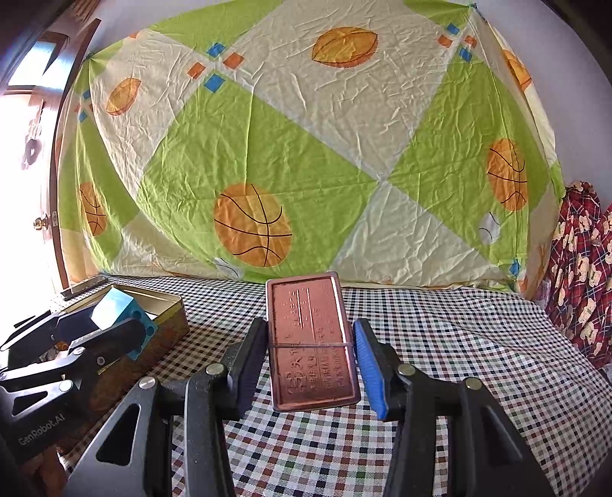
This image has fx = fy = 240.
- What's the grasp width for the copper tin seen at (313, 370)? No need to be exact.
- Somewhere near 4 centimetres.
